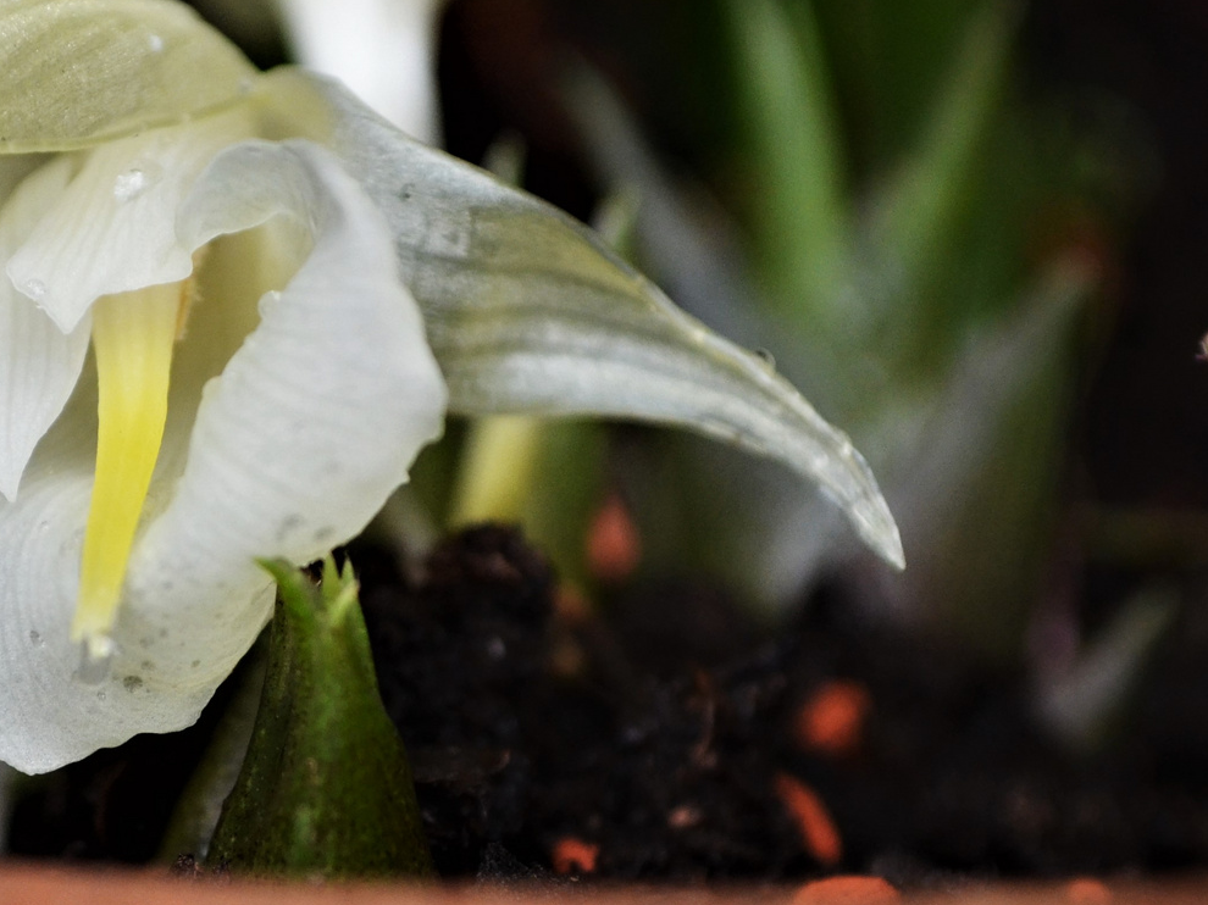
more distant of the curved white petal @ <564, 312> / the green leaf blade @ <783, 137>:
The green leaf blade.
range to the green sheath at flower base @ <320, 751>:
5 in.
